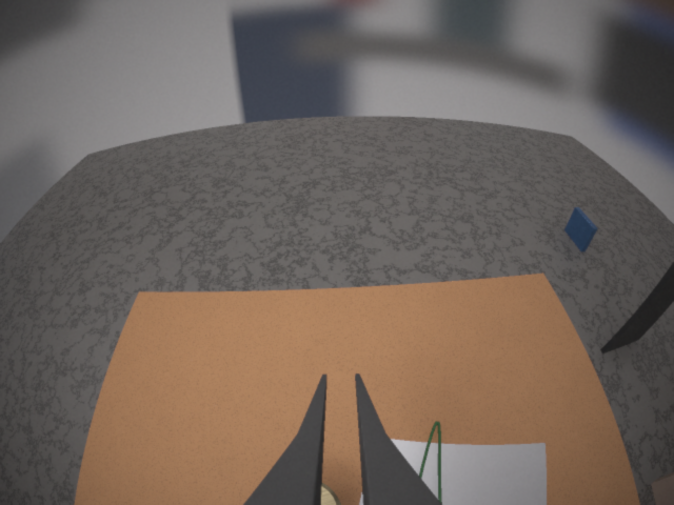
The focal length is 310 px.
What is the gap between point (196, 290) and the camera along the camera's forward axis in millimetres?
1772

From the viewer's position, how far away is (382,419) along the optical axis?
394mm

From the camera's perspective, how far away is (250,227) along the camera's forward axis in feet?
7.328

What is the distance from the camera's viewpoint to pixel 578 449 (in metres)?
0.306

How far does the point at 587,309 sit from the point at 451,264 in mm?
1040

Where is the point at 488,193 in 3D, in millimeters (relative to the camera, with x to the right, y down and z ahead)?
(1408, -554, 2582)

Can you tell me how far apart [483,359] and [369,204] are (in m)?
2.050

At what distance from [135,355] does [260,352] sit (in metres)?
0.249

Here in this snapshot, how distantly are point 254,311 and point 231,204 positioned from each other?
7.031ft

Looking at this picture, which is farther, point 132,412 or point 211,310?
point 211,310

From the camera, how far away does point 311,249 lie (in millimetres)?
2036

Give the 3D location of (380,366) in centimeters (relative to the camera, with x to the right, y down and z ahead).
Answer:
(6.9, 18.1, 46.0)

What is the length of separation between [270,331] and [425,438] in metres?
0.309

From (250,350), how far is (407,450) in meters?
0.296

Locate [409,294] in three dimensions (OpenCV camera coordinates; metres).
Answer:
(0.138, 0.079, 0.570)

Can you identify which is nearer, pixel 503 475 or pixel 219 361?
pixel 503 475

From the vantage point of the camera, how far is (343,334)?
1.667ft

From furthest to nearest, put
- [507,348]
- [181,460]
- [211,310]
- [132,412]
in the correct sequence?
[211,310] → [507,348] → [132,412] → [181,460]

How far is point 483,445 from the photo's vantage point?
347 mm

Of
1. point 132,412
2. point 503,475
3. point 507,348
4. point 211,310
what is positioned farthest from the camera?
point 211,310

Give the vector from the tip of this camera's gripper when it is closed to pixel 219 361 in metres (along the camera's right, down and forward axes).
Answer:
(-0.199, 0.111, 0.299)

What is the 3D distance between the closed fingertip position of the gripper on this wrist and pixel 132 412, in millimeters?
446

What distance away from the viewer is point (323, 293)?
22.72 inches

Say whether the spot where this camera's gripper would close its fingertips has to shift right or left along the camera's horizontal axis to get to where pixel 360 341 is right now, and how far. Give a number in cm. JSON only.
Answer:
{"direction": "right", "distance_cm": 3.7}

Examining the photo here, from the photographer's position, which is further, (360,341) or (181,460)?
(360,341)

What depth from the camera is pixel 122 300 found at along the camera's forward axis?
66.82 inches
